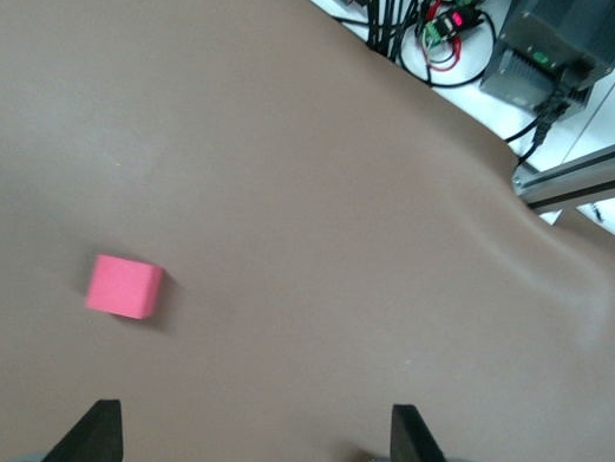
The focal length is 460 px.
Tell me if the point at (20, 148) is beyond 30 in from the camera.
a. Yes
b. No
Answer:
b.
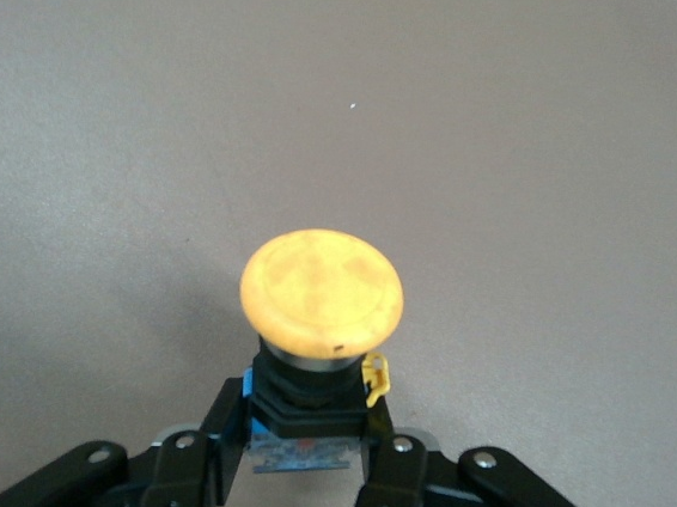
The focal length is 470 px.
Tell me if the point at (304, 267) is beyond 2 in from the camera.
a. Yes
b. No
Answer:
a.
